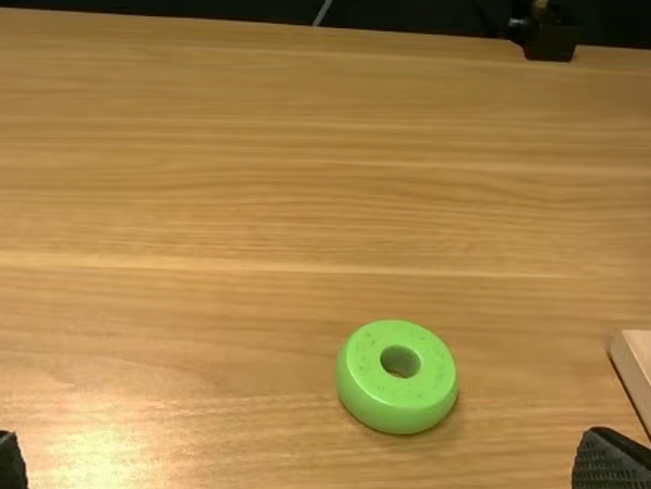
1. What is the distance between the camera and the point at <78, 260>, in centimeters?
~30.0 cm
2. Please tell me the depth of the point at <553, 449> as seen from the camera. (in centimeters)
~24.6 cm
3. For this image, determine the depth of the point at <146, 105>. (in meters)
~0.431 m
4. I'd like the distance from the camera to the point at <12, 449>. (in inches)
~3.0 in
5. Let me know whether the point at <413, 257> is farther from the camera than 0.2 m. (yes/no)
yes
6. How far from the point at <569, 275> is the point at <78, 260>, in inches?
~10.6 in
